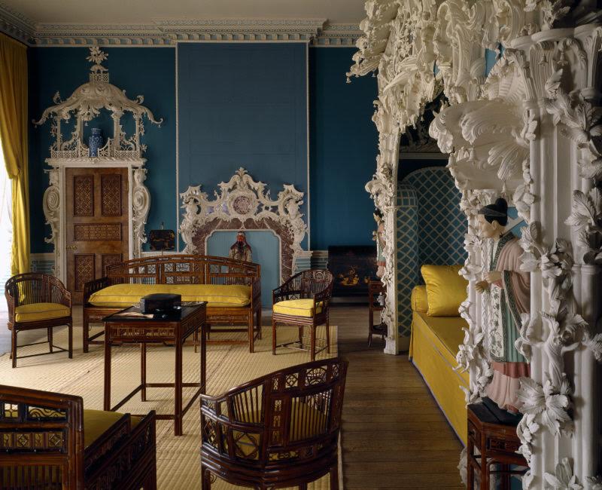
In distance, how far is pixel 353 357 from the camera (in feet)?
18.8

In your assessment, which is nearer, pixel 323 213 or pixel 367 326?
pixel 367 326

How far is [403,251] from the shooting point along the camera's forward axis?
596cm

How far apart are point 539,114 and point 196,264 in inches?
257

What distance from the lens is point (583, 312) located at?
166 centimetres

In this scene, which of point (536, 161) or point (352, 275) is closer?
point (536, 161)

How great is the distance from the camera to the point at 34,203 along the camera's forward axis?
916 centimetres

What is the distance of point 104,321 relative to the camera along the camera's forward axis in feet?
11.9

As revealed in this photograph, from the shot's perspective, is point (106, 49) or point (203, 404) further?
point (106, 49)

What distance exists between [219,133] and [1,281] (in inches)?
188

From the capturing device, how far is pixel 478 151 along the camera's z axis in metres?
2.11

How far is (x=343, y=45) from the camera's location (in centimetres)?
912

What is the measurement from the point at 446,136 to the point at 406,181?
208 inches

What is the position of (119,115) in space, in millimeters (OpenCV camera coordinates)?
(-3323, -2360, 9023)

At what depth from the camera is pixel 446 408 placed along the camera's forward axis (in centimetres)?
389

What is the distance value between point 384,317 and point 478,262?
11.6 ft

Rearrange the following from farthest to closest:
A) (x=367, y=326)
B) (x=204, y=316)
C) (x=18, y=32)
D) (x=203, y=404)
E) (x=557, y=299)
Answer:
(x=18, y=32)
(x=367, y=326)
(x=204, y=316)
(x=203, y=404)
(x=557, y=299)

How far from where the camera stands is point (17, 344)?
634 cm

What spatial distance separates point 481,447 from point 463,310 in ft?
2.69

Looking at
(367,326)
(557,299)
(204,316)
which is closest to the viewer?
(557,299)

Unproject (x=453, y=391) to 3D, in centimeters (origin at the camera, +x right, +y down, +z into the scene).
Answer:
(114, 109, 368)

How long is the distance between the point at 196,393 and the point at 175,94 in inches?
254

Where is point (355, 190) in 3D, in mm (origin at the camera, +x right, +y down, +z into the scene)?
(1014, -1014, 9172)
